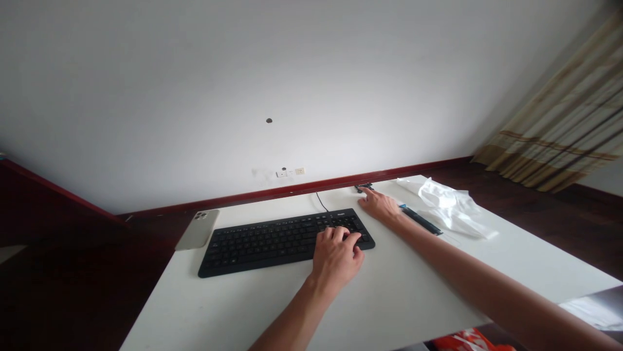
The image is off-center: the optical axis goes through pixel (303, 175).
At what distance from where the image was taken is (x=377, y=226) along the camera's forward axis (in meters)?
0.411

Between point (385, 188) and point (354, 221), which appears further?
point (385, 188)

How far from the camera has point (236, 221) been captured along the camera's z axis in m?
0.478

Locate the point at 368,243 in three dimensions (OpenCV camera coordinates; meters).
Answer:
(0.161, 0.223, 0.373)

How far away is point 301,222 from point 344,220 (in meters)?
0.125

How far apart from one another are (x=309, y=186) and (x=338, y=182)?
0.360 metres

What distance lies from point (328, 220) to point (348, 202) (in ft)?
0.384

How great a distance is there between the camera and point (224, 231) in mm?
441

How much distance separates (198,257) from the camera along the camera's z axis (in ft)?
1.304

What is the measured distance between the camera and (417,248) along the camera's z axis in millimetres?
338

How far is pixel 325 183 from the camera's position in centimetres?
173.1

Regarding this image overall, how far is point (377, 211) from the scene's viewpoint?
1.442 ft

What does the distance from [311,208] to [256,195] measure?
48.80 inches

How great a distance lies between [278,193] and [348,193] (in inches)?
48.22

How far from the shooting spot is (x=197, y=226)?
486 mm

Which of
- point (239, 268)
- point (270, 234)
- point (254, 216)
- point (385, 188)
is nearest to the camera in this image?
point (239, 268)

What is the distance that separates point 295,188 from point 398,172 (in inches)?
50.75

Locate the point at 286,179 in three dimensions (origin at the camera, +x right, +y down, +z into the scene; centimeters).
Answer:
(-17.2, 5.9, 152.1)

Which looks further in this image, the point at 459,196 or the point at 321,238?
the point at 459,196

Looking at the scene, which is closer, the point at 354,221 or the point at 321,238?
the point at 321,238

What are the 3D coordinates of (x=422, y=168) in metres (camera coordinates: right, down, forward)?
(1.413, -0.098, 1.779)

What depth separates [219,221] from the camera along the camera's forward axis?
496 mm

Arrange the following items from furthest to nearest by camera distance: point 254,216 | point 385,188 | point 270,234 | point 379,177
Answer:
point 379,177
point 385,188
point 254,216
point 270,234
